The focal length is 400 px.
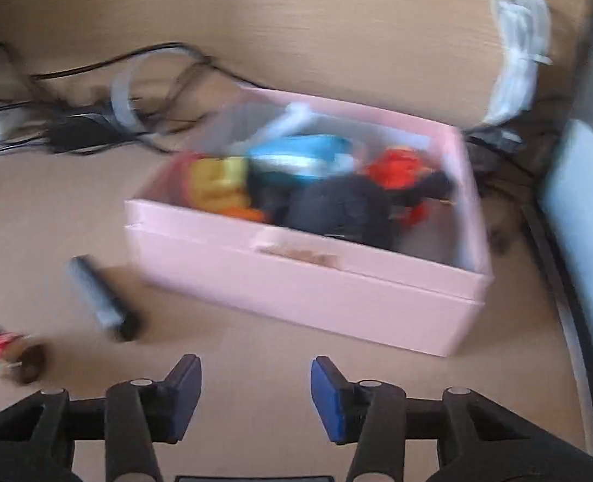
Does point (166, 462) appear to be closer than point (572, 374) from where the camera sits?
Yes

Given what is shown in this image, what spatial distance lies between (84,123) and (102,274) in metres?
0.22

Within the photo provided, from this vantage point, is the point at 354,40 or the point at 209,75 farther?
the point at 209,75

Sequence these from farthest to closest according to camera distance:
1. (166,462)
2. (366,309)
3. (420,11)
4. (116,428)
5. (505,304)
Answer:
(420,11) > (505,304) > (366,309) > (166,462) > (116,428)

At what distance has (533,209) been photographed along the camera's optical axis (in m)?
0.31

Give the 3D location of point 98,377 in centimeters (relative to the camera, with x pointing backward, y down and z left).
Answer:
(-19.3, 7.4, 10.7)

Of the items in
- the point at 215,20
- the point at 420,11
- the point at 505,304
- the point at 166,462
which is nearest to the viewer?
the point at 166,462

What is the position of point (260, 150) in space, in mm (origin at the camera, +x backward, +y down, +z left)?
(-281, -64, 25)

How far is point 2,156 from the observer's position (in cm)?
37.7

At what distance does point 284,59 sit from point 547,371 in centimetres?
34.7

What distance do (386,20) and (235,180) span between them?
0.22m

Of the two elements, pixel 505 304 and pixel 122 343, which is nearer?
pixel 122 343

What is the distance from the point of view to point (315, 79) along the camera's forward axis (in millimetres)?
377

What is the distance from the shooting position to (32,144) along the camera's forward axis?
0.39 m

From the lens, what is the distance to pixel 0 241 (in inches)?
10.58

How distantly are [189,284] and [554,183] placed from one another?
29.8 cm

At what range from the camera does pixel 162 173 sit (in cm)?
23.1

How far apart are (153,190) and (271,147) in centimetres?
9.4

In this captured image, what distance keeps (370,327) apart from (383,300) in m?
0.02

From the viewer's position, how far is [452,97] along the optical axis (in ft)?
1.16

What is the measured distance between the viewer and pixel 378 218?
0.695 feet

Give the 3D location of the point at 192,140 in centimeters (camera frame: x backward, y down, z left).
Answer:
(-26.4, -6.9, 6.9)

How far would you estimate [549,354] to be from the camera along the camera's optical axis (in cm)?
22.7
